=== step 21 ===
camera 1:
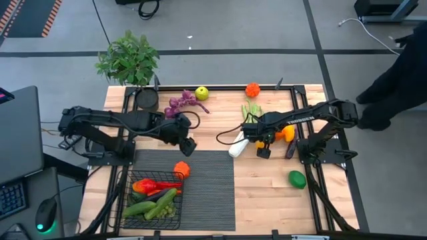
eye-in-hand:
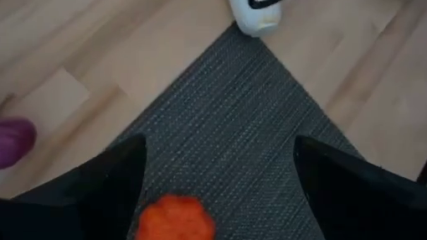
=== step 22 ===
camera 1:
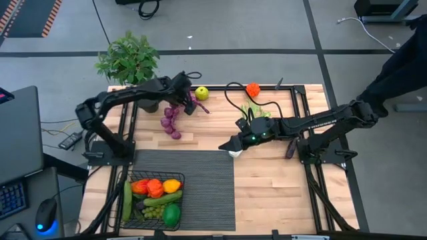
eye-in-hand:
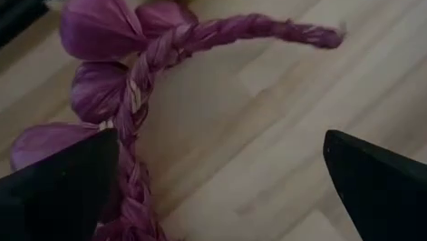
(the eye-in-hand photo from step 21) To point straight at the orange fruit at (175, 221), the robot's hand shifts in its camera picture down.
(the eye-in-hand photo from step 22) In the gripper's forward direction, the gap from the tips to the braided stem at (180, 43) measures 77 millimetres.
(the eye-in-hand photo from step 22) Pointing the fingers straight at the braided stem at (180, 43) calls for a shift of 22 millimetres left and 25 millimetres up.
